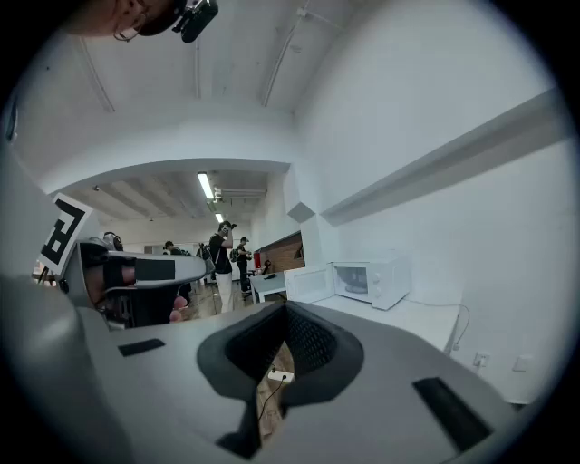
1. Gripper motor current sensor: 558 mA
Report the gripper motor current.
The gripper motor current is 558 mA.
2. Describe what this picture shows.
A fisheye view from a gripper shows a white room with a microwave with its door open on a white table, and several people standing in the area beyond.
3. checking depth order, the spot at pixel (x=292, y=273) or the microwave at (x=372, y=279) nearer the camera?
microwave at (x=372, y=279)
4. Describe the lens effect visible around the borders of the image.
Fisheye distortion with dark, vignetted corners
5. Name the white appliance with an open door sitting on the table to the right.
A microwave
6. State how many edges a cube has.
A cube has 12 edges.
